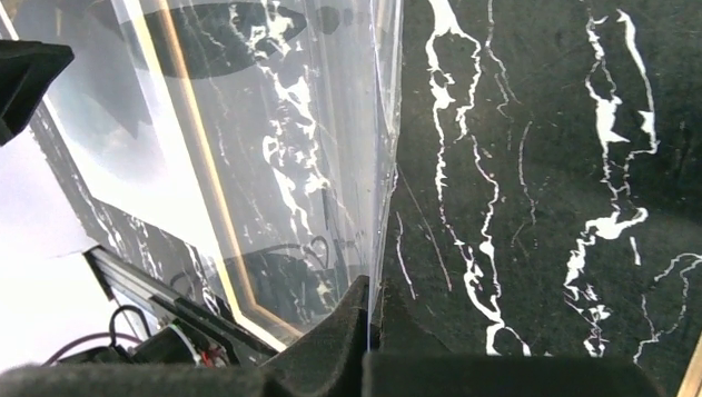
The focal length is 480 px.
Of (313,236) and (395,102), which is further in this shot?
(313,236)

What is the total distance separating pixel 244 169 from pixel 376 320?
0.25 meters

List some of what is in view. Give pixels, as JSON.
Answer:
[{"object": "clear pane", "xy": [295, 125]}]

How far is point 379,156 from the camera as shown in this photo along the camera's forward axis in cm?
23.5

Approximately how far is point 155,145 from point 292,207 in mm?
162

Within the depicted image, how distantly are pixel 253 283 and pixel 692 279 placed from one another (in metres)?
0.32

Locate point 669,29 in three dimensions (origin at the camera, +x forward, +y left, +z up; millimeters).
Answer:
(128, -89, 47)

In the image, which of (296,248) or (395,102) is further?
(296,248)

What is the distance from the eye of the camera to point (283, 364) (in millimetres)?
79

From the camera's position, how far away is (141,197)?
0.49 meters

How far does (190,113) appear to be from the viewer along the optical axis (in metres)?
0.35

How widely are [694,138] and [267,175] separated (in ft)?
0.78

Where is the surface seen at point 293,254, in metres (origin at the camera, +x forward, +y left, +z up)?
(0.337, 0.039, -0.039)

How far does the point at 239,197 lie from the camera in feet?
1.16

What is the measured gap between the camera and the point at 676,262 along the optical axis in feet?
0.50

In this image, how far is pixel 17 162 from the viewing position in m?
0.74

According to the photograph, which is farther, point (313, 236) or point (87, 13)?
point (87, 13)

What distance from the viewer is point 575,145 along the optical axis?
16.1 centimetres
